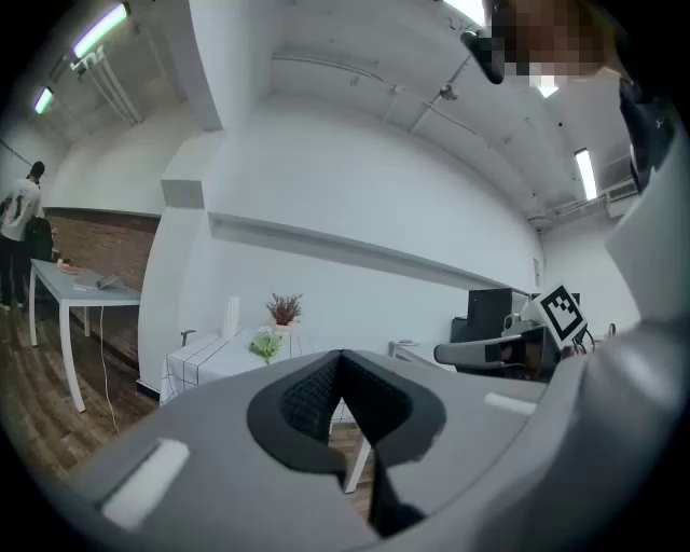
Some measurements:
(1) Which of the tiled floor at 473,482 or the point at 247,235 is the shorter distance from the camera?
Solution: not visible
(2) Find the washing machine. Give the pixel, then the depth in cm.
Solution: not visible
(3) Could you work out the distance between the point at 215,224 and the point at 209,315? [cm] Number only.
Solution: 70.0
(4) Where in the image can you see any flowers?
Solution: 265,346
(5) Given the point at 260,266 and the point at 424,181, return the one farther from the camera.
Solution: point at 424,181
